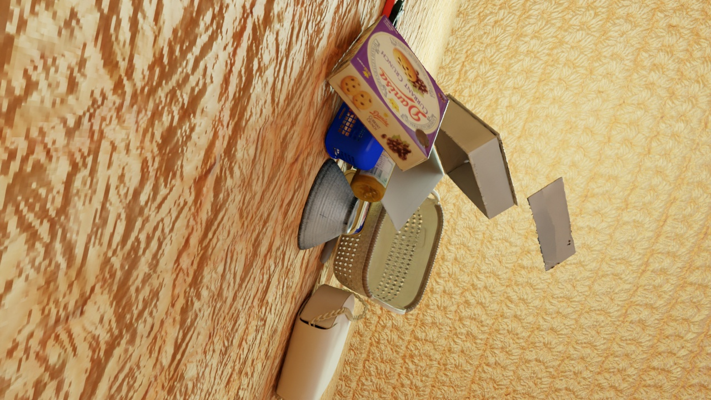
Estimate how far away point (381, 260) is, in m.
0.931
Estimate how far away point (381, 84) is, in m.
0.601
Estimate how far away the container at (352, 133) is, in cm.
68.9
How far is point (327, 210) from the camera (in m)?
0.695
